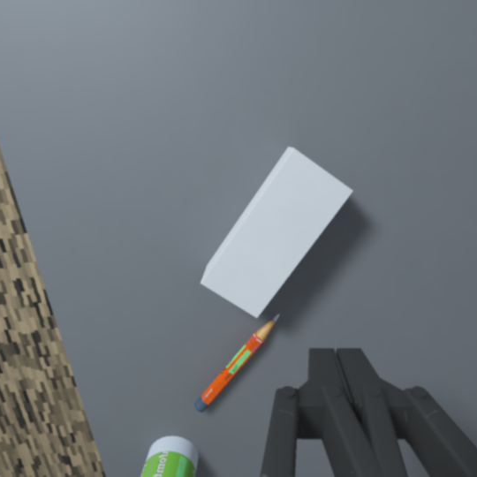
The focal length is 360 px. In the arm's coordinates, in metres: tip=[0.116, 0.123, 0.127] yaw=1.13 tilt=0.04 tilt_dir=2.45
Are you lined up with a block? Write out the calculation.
Block: at (275, 232)
Spot straight below the gripper: (299, 264)
Offset right in the image ≈ -0.020 m
Offset up in the image ≈ 0.033 m
Image right, in the arm's axes = (cos(yaw), sin(yaw)) = (cos(1.13), sin(1.13)) = (0.427, 0.904)
Image up, in the arm's axes = (-sin(yaw), cos(yaw)) = (-0.904, 0.427)
Move = offset right * image right + offset up * image up = -0.020 * (0.427, 0.904) + 0.033 * (-0.904, 0.427) = (-0.038, -0.004) m
Target = tip + move = (0.116, 0.123) + (-0.038, -0.004) = (0.078, 0.119) m
Distance to move = sqrt((-0.038)^2 + (-0.004)^2) = 0.038 m
Lined up (within 0.02 m)? 0.038 >= 0.02, so no
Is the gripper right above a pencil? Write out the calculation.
Pencil: at (234, 367)
Spot straight below the gripper: (299, 264)
Offset right in the image ≈ -0.049 m
Offset up in the image ≈ -0.079 m
Image right, in the arm's axes = (cos(yaw), sin(yaw)) = (cos(1.13), sin(1.13)) = (0.427, 0.904)
Image up, in the arm's axes = (-sin(yaw), cos(yaw)) = (-0.904, 0.427)
Move = offset right * image right + offset up * image up = -0.049 * (0.427, 0.904) + (-0.079) * (-0.904, 0.427) = (0.050, -0.078) m
Target = tip + move = (0.116, 0.123) + (0.050, -0.078) = (0.166, 0.045) m
Distance to move = sqrt(0.050^2 + (-0.078)^2) = 0.093 m
Lined up (within 0.02 m)? 0.093 >= 0.02, so no
